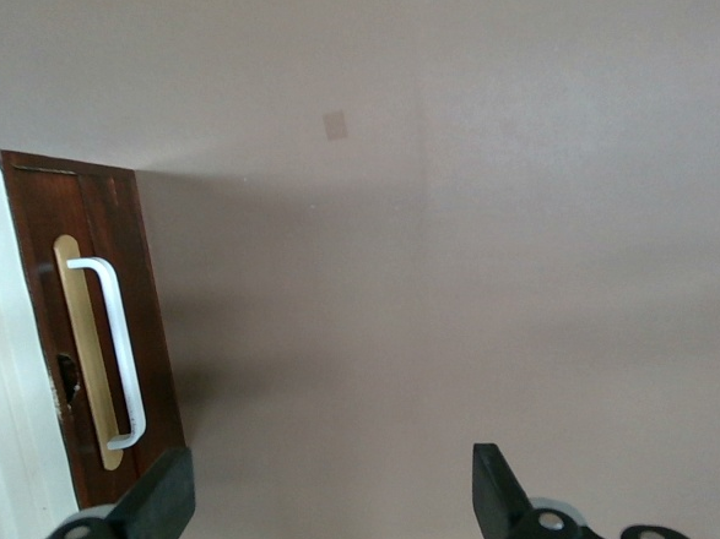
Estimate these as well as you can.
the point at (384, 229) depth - 0.548 m.
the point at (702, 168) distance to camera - 0.537 m.
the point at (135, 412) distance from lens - 0.413 m.
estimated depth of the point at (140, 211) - 0.539 m.
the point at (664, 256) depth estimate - 0.553 m.
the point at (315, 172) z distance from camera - 0.537 m.
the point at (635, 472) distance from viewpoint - 0.600 m.
